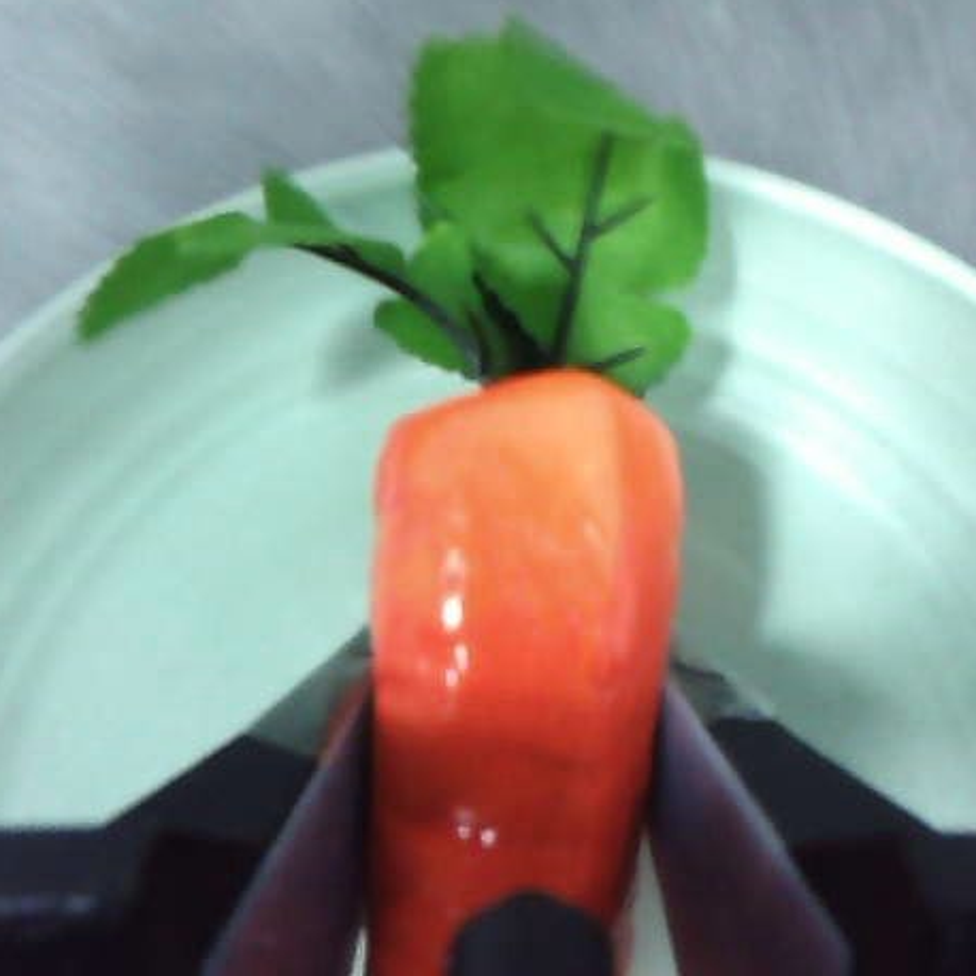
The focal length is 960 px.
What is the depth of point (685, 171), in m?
0.12
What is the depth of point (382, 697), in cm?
10.3
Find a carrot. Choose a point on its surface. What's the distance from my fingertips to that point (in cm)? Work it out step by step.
Where the fingertips would meet: at (515, 646), depth ≈ 13.4 cm
Carrot: at (529, 495), depth ≈ 10.2 cm
Forward = object depth − fingertip depth = 10.2 − 13.4 = -3.2 cm
Right of the fingertips ≈ 0.2 cm
Down from the fingertips ≈ -2.2 cm
Straight-line distance = √(forward² + right² + down²) = √((-3.2)² + 0.2² + (-2.2)²) = 3.9 cm
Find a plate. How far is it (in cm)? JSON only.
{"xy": [111, 548], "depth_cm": 16.3}
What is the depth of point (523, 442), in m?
0.10
